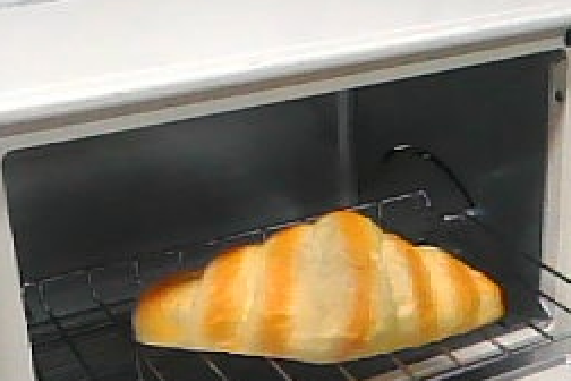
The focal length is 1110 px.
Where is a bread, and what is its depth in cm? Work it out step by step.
Pixel: (334, 289)
Endpoints: (137, 333), (455, 260)
Size in pixels = √((455 - 137)² + (333 - 260)²) = 326 px
True size ≈ 13.8 cm
Depth = focal length · true size / size in pixels = 1110 · 13.8 / 326 = 47.0 cm
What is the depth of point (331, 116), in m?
0.66
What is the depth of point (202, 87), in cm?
40.7
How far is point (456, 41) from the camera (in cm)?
45.3
